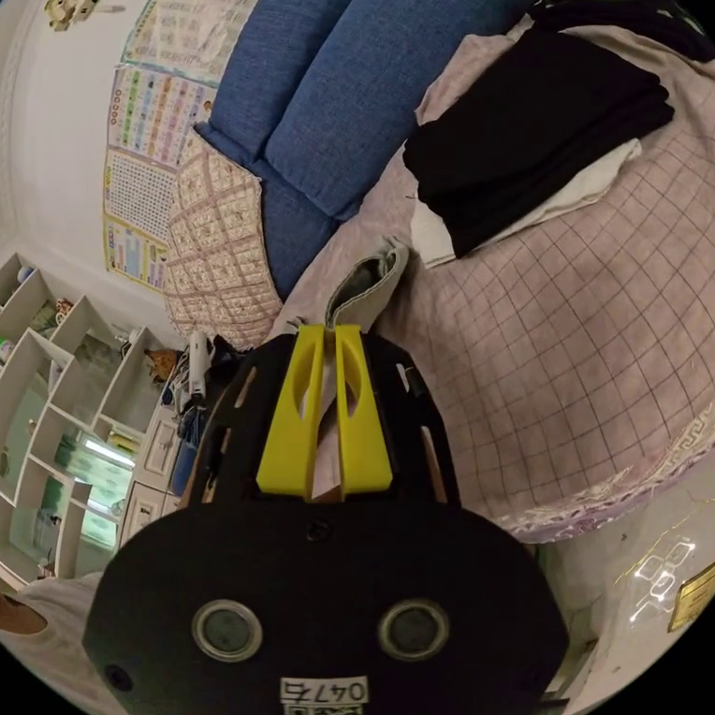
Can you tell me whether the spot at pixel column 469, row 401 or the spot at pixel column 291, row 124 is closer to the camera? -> Closer: the spot at pixel column 469, row 401
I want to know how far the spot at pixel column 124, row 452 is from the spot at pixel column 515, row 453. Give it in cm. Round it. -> Looks like 258 centimetres.
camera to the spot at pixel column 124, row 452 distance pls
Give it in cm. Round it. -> It's about 159 centimetres away.
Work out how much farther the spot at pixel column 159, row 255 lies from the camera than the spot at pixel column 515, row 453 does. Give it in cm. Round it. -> That's about 130 centimetres.
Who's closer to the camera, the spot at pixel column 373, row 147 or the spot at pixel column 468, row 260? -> The spot at pixel column 468, row 260 is nearer the lens.
